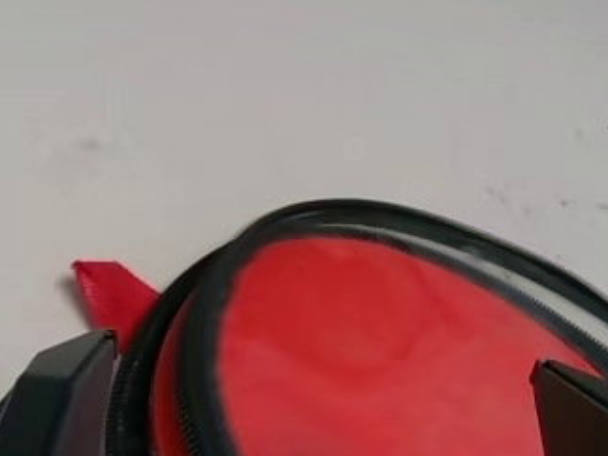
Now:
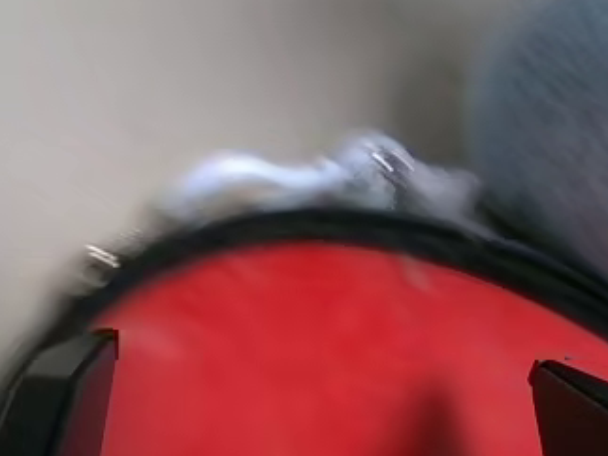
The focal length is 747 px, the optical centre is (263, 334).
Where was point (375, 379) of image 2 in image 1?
[484, 317]
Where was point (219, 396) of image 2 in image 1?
[381, 300]
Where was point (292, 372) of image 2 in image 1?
[430, 299]
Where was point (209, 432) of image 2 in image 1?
[372, 317]
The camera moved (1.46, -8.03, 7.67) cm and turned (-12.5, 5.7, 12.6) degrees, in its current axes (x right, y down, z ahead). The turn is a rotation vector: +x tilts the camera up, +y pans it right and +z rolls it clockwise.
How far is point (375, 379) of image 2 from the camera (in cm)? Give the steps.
Match in image 1: (484, 317)
Lens distortion: small
With the camera's turn undone = (484, 317) rotated by (12.5, -5.7, -12.6) degrees = (385, 113)
Shift in y = 113 - 379 = -266 px
Pixels from centre = 113 - 334 = -221 px
Depth = (focal length * move down - pixels from centre * move ahead) / shift = (747 * (-8.03) - (-221) * 7.67) / (-266) = (-5998.41 - (-1695.07)) / (-266) = -4303.34 / (-266) = 16.2 cm
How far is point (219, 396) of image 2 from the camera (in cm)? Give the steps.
Match in image 1: (381, 300)
Lens distortion: small
With the camera's turn undone = (381, 300) rotated by (12.5, -5.7, -12.6) degrees = (280, 117)
Shift in y = 117 - 396 = -279 px
Pixels from centre = 117 - 334 = -217 px
Depth = (focal length * move down - pixels from centre * move ahead) / shift = (747 * (-8.03) - (-217) * 7.67) / (-279) = (-5998.41 - (-1664.39)) / (-279) = -4334.02 / (-279) = 15.5 cm
